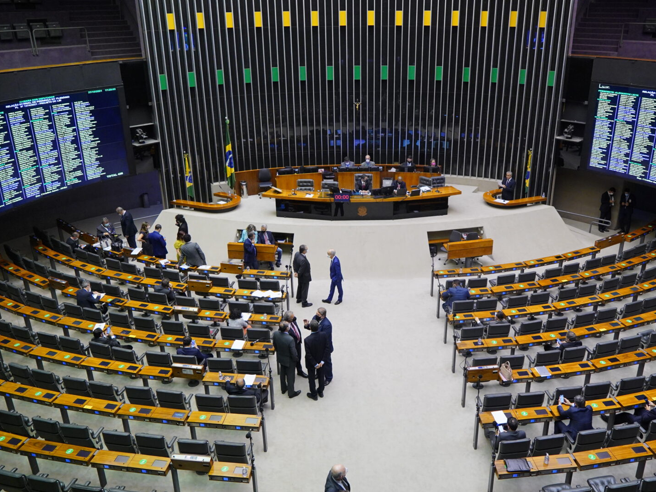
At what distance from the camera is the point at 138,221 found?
18.4 metres

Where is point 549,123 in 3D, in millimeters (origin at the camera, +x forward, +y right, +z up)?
(16902, 6716, 3710)

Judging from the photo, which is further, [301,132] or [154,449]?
[301,132]

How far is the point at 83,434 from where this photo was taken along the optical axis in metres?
7.62

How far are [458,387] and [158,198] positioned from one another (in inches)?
550

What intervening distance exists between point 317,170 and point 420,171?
10.8ft

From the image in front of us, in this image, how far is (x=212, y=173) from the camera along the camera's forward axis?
60.2 feet

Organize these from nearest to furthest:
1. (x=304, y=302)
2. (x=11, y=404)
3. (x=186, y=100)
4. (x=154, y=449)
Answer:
1. (x=154, y=449)
2. (x=11, y=404)
3. (x=304, y=302)
4. (x=186, y=100)

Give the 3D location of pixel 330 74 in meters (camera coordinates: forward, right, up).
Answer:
(18.48, 0.11, 5.56)

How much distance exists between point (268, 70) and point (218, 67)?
5.02 ft

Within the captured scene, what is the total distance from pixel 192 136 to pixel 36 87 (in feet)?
16.3

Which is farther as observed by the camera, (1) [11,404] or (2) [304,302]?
(2) [304,302]

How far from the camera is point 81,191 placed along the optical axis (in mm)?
18239

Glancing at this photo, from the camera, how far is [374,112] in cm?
1890

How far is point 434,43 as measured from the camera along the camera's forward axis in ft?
58.9

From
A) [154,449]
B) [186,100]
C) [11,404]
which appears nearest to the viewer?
[154,449]

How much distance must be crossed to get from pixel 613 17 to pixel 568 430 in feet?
46.7

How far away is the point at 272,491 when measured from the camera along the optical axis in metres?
7.54

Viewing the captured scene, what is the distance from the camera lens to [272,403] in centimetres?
911

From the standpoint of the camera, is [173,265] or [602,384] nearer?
[602,384]

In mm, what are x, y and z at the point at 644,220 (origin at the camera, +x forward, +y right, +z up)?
(17117, 9814, 799)

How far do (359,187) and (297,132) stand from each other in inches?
175

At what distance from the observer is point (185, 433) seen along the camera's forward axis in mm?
8723
